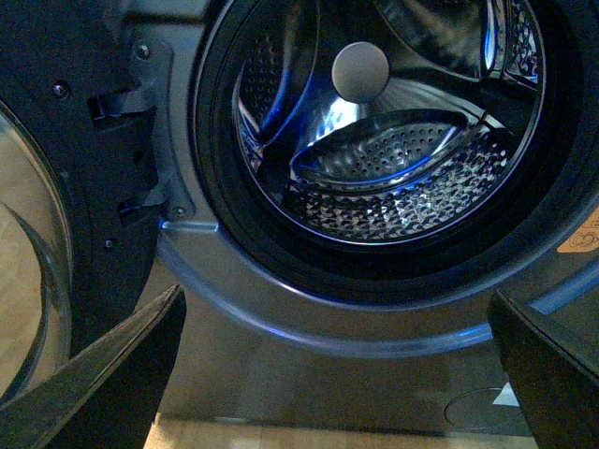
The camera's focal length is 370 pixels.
| Distance (the spot at pixel (x=25, y=374), the spot at pixel (x=372, y=156)) (cm) | 68.7 |
| estimated depth of the spot at pixel (x=103, y=24) (cm) | 24.9 |
| more remote of the spot at pixel (x=372, y=156) and the spot at pixel (x=65, y=367) | spot at pixel (x=372, y=156) |
